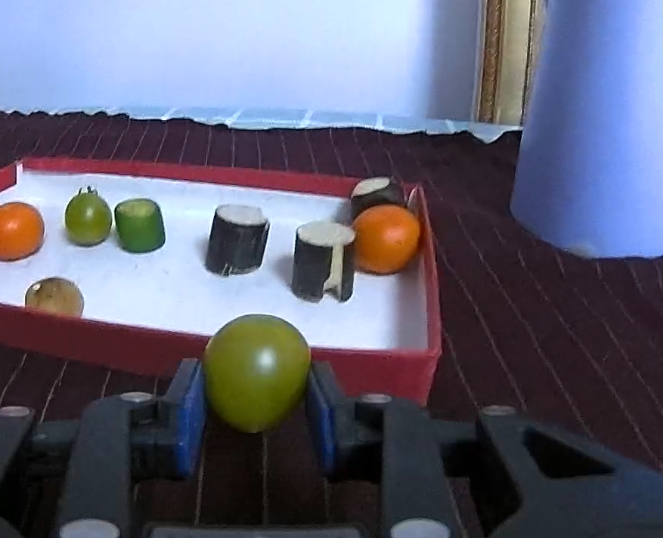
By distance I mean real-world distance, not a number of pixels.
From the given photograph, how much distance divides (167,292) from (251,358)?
0.186 metres

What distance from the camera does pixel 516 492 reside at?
0.068m

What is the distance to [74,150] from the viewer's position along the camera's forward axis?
52.8 centimetres

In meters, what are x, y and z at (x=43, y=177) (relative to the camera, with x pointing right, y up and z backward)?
(-0.225, 0.071, -0.397)

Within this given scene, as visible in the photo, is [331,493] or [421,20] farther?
[421,20]

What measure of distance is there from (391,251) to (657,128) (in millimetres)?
209

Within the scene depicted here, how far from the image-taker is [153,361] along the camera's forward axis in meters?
0.236

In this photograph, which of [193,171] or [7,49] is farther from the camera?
[7,49]

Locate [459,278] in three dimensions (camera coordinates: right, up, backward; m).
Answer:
(0.078, -0.006, -0.337)

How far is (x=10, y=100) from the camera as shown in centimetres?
103.0

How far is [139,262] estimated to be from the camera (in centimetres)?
33.3

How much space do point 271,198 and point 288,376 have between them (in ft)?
0.880

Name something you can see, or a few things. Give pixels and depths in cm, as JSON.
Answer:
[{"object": "blue electric kettle", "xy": [634, 96], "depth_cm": 32.6}, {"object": "green tomato", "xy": [255, 370], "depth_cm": 13.2}]

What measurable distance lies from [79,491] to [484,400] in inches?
8.15

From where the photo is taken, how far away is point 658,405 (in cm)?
23.7

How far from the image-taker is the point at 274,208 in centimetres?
39.1

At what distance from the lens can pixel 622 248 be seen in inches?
14.30
